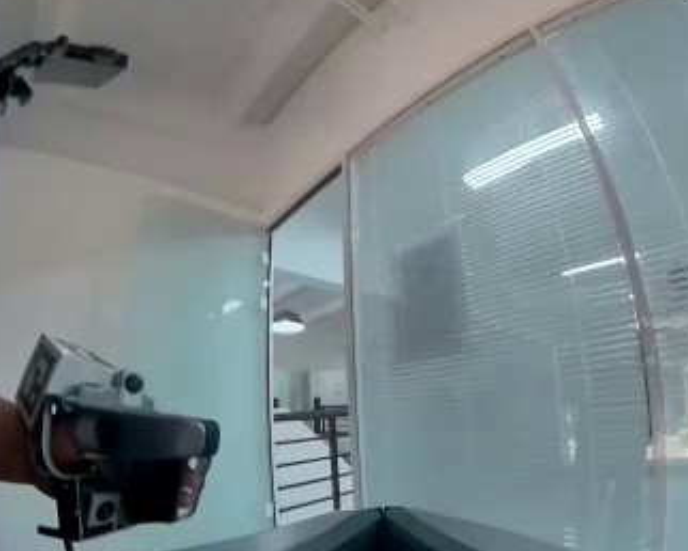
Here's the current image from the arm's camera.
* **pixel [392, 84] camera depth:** 1.8 metres
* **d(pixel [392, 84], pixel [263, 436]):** 2.3 metres
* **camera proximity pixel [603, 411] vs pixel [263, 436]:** Pixel [603, 411]
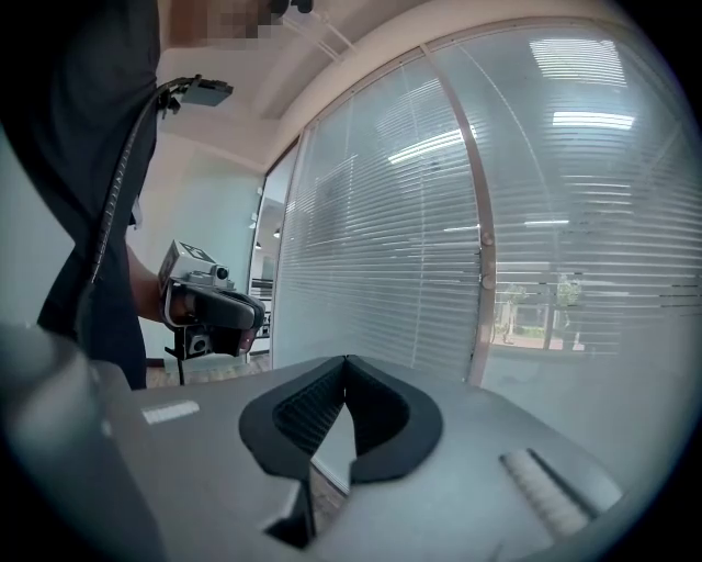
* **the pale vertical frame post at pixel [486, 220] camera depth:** 0.3 metres
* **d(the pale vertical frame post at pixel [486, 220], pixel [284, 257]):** 1.1 metres
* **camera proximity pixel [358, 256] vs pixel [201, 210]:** Pixel [358, 256]
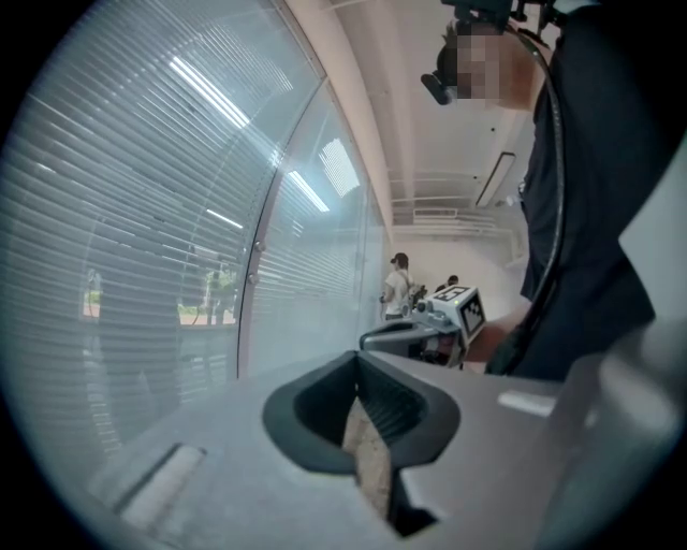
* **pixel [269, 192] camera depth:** 0.5 metres
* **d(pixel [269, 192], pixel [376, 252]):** 1.8 metres
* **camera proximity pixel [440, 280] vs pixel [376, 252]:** Pixel [376, 252]
